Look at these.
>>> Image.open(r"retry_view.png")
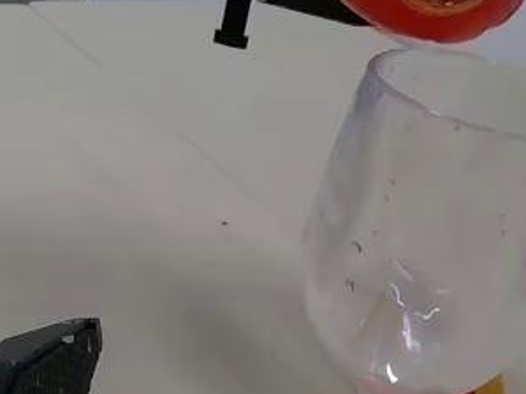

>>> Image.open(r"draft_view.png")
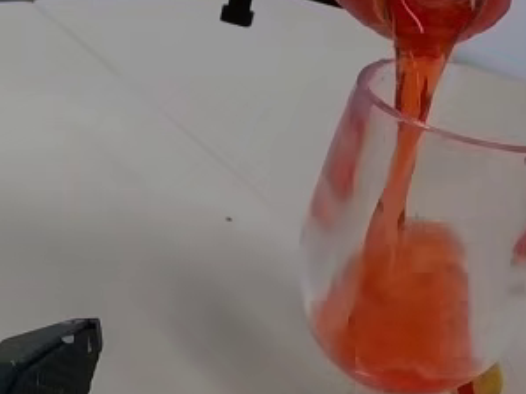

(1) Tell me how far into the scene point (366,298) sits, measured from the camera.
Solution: 19.0 centimetres
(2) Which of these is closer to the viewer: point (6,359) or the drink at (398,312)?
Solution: point (6,359)
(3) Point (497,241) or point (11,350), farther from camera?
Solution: point (497,241)
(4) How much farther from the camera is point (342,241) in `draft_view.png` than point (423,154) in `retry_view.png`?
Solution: 3.2 centimetres
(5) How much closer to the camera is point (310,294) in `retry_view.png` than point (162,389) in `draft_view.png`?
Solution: 10.8 centimetres
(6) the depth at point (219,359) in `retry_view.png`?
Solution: 32.0 centimetres
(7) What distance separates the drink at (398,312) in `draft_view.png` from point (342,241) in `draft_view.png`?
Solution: 2.4 centimetres
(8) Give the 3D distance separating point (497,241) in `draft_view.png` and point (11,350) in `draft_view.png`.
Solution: 12.8 centimetres
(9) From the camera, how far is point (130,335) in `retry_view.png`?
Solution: 32.4 centimetres
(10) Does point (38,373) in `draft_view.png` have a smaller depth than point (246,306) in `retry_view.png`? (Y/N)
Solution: Y
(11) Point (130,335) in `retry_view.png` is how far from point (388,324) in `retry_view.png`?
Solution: 17.6 centimetres
